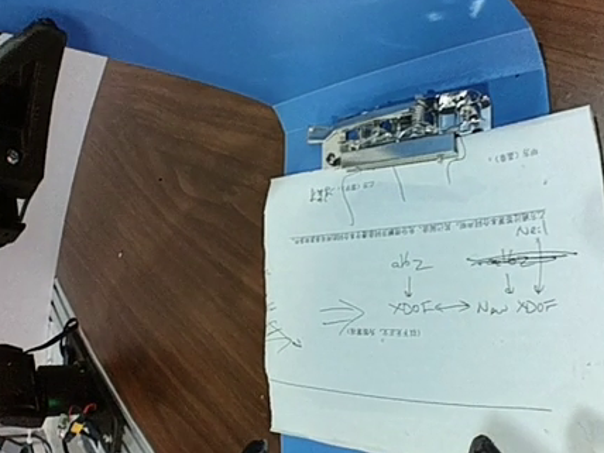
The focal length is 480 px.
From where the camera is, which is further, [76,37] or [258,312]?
[258,312]

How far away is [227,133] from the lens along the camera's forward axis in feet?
1.11

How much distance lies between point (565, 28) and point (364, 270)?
0.15 metres

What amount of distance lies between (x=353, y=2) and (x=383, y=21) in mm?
20

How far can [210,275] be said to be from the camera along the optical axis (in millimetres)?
337

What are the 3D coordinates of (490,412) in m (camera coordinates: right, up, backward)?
(0.077, -0.079, -0.181)

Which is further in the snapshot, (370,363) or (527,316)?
(370,363)

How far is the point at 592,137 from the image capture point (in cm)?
16.1

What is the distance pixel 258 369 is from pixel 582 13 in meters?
0.26

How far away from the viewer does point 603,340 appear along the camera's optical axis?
15.1 cm

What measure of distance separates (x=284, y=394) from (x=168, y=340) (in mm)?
146

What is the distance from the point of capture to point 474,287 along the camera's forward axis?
19.3cm

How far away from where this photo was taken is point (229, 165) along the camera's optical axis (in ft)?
1.10

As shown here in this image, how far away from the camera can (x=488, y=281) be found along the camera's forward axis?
7.43 inches

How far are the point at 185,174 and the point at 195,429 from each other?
199mm

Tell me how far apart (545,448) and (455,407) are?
0.146 ft

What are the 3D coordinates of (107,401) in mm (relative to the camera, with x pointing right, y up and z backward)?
(-213, -187, -471)

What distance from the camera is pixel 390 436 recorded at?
0.703 ft

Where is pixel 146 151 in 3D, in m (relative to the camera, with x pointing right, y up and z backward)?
(-0.149, 0.070, -0.440)

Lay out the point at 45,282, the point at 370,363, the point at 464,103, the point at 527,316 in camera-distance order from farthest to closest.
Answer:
the point at 45,282
the point at 370,363
the point at 464,103
the point at 527,316

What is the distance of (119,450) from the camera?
0.46m

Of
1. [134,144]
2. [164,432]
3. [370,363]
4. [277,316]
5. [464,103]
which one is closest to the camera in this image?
[464,103]
